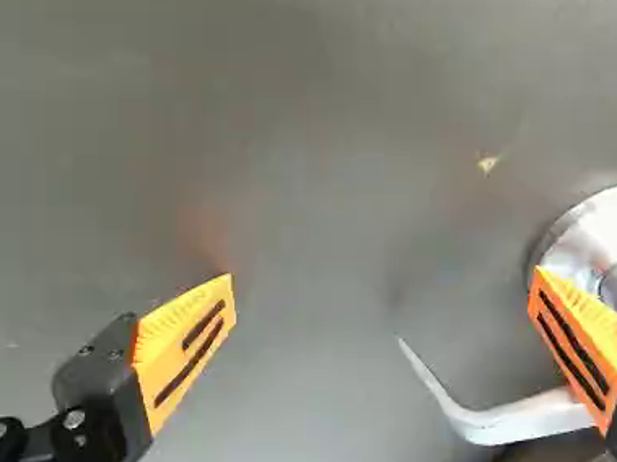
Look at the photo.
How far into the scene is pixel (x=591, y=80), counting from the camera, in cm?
That's 12.2 cm.

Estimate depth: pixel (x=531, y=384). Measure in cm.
Looks like 24.3 cm.

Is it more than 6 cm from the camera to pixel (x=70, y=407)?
yes

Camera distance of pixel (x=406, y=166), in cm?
It's 14.4 cm away.

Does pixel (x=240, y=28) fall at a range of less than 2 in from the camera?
no

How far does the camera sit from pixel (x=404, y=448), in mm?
284 mm or so.

